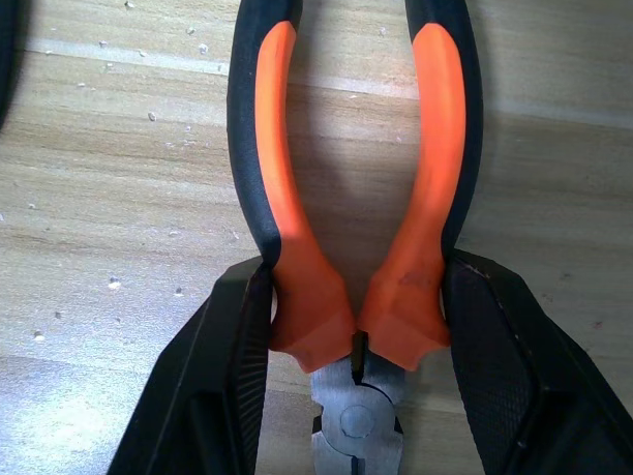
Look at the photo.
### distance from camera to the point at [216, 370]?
The point at [216, 370] sits about 6 cm away.

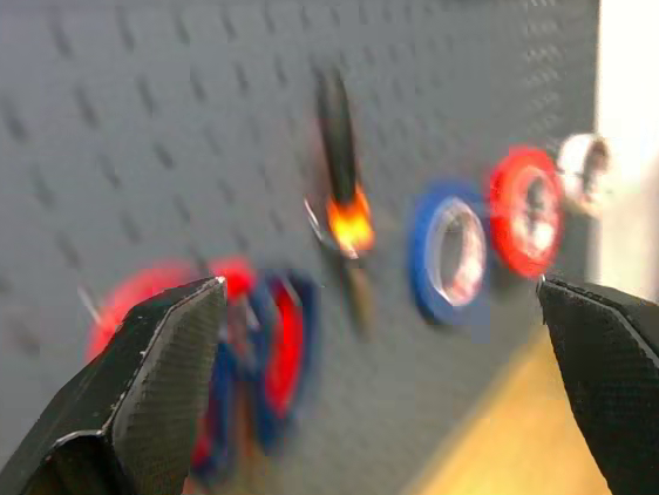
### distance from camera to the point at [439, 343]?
The point at [439, 343] sits about 39 cm away.

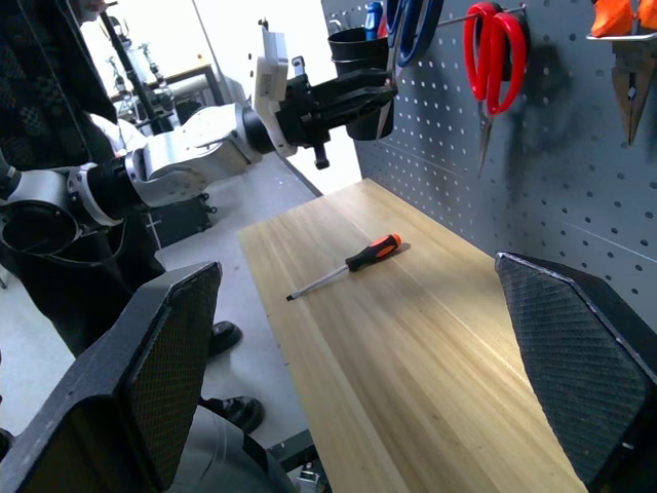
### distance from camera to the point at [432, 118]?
The point at [432, 118] sits about 52 cm away.

